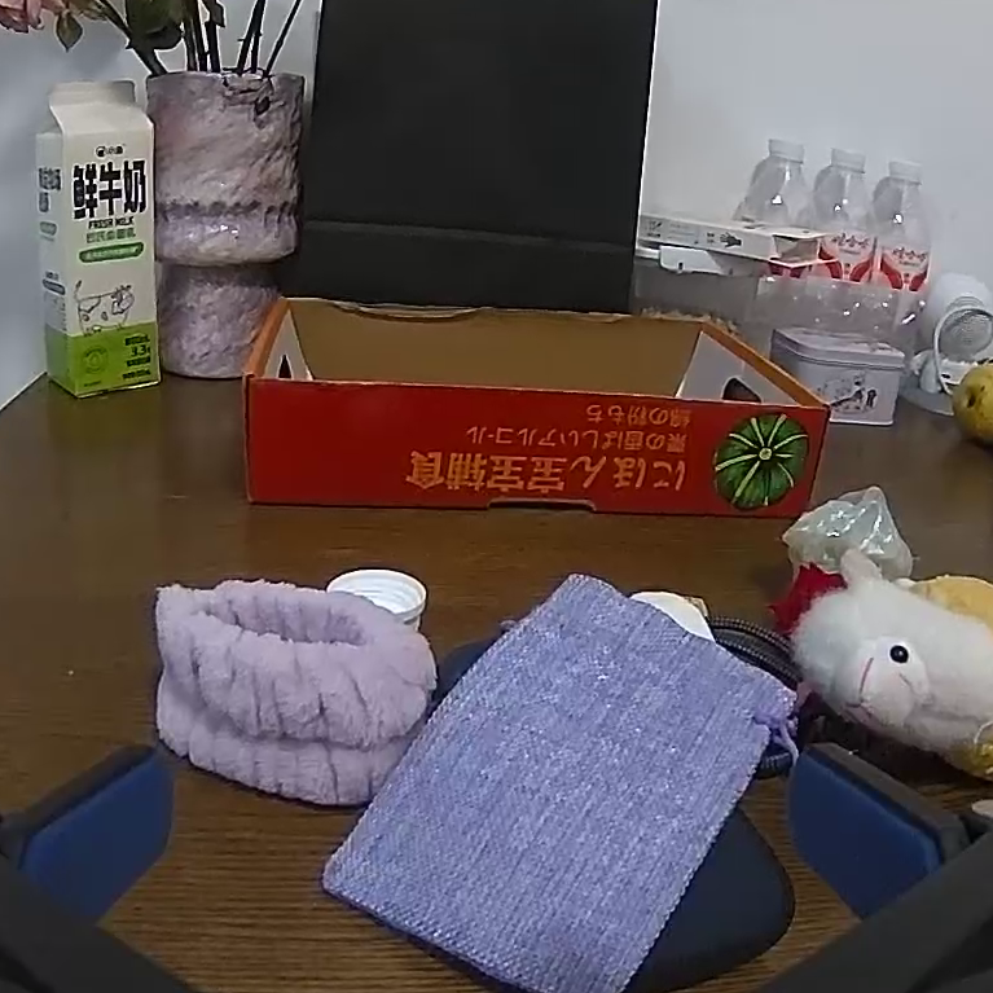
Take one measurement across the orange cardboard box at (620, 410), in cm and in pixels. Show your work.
Physical size ≈ 32.4 cm
Edge pixels: (244, 400), (828, 416)
Apparent size = √((828 − 244)² + (416 − 400)²) = 584 px
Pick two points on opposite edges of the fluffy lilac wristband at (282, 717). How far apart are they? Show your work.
Physical size ≈ 6.8 cm
Edge pixels: (270, 791), (304, 588)
Apparent size = √((304 − 270)² + (791 − 588)²) = 206 px
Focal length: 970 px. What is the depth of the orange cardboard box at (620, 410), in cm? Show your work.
Depth = focal length × physical size ÷ apparent size = 970 × 32.4 ÷ 584 = 53.8 cm
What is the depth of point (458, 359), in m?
0.722
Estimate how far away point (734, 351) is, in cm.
67.2
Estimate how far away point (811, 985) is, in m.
0.065
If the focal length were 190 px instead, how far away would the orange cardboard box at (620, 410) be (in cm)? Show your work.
Depth = focal length × physical size ÷ apparent size = 190 × 32.4 ÷ 584 = 10.5 cm
